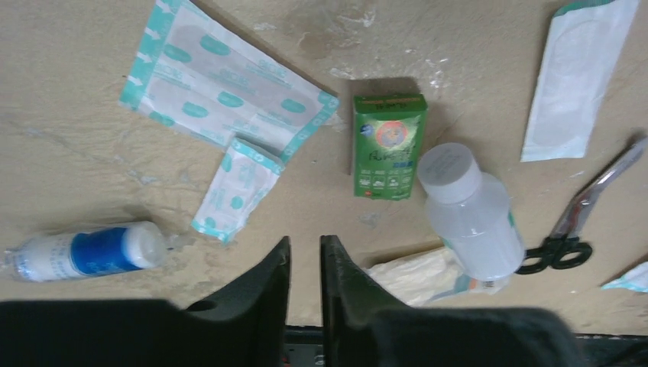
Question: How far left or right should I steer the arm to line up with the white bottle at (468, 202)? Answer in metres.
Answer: Should be 0.080 metres to the right.

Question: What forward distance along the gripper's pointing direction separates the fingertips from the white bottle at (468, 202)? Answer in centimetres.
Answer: 2.6 centimetres or so.

